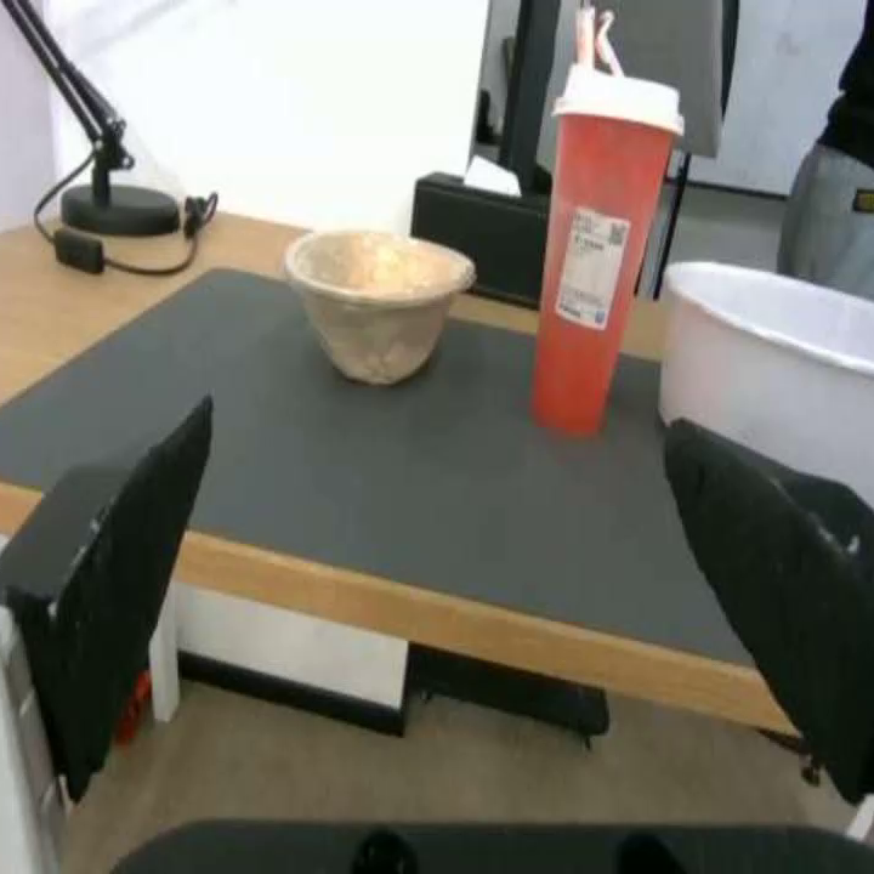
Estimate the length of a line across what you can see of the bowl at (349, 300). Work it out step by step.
Actual span: about 11.8 cm
Edge pixels: (294, 287), (443, 324)
Span in the image = sqrt((443 - 294)^2 + (324 - 287)^2) = 154 px
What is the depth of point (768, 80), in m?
2.707
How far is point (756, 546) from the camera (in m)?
0.095
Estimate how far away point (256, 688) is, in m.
1.243
